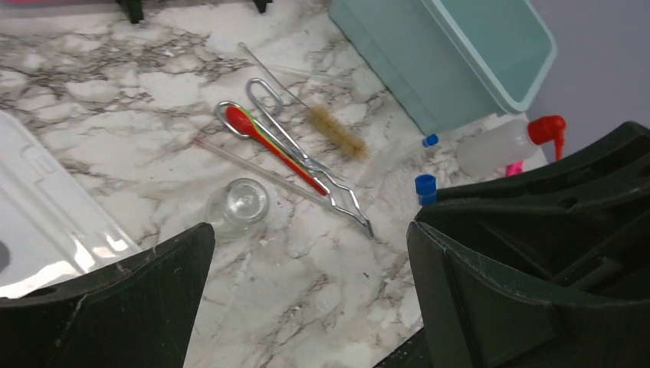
Which vertical line of a 3x3 composition grid lies farther from the blue cap at <425, 180>: right or left? Return JSON. Answer: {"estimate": "left"}
Judging by the camera image, is 'the gripper is not to the right of the blue cap at <425, 180>' true or false? Return JSON. Answer: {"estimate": "true"}
